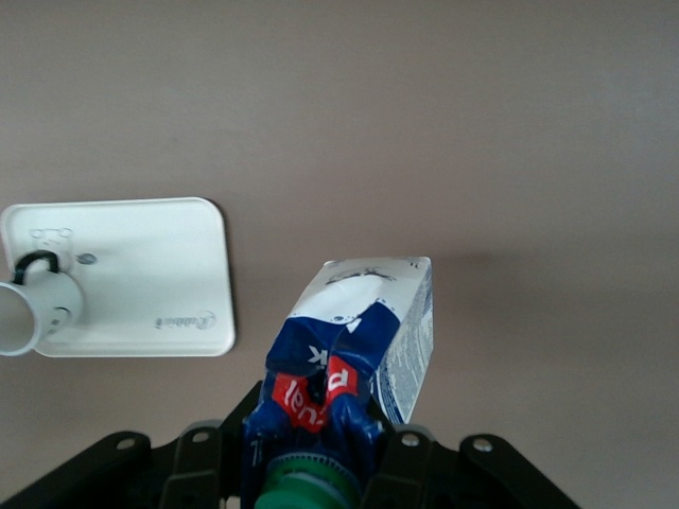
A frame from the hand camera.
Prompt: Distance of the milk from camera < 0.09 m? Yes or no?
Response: no

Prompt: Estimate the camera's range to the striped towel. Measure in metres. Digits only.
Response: no striped towel visible

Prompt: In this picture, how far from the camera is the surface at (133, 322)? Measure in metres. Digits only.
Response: 0.577

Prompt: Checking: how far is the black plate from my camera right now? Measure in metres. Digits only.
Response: no black plate in this image

